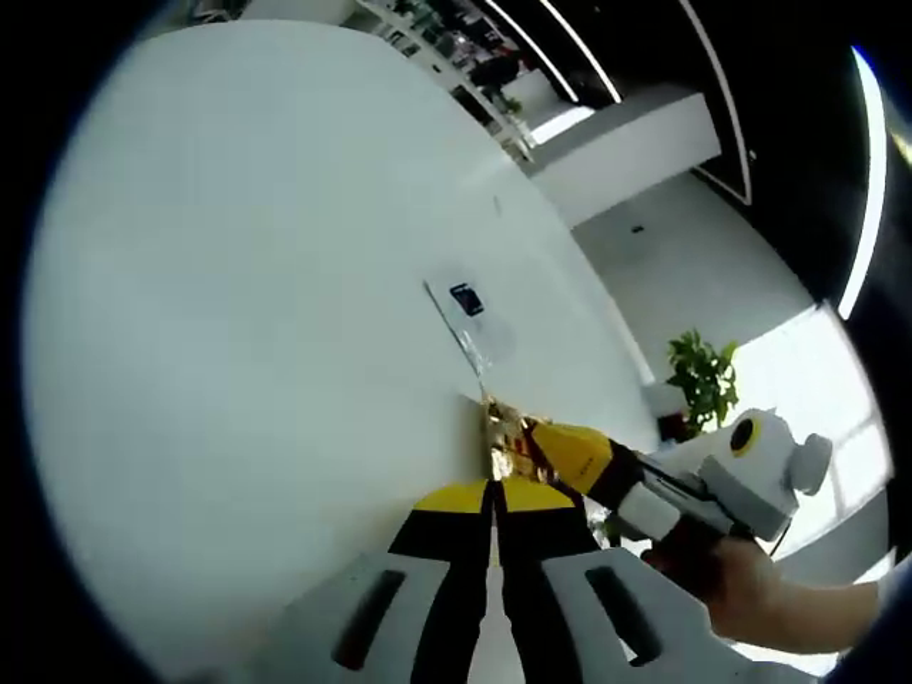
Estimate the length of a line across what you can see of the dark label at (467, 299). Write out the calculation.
Real size ≈ 2.4 cm
Opposite edges: (456, 285), (479, 314)
Size in the image = √((479 − 456)² + (314 − 285)²) = 37 px
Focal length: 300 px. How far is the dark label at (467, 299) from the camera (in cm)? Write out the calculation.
Depth = focal length × real size ÷ size in the image = 300 × 2.4 ÷ 37 = 19.5 cm
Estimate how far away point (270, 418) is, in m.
0.071
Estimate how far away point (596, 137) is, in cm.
191.3
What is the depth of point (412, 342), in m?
0.138
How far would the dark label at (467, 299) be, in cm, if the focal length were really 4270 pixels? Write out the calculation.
Depth = focal length × real size ÷ size in the image = 4270 × 2.4 ÷ 37 = 277.0 cm
